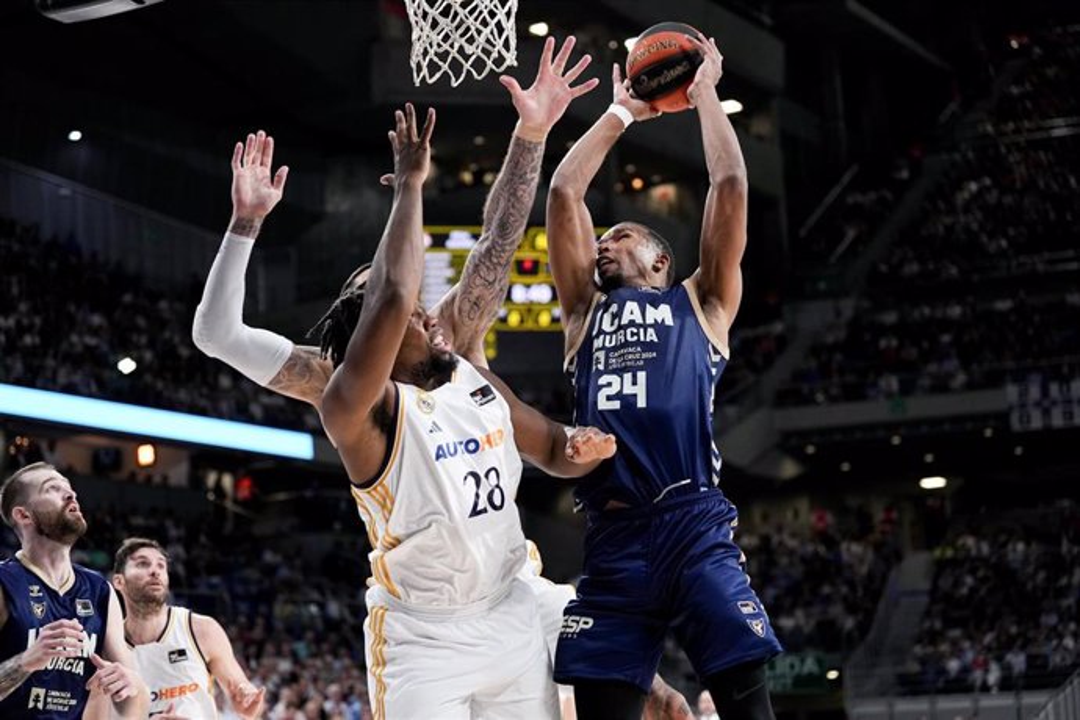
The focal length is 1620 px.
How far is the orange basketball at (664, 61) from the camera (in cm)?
612.1
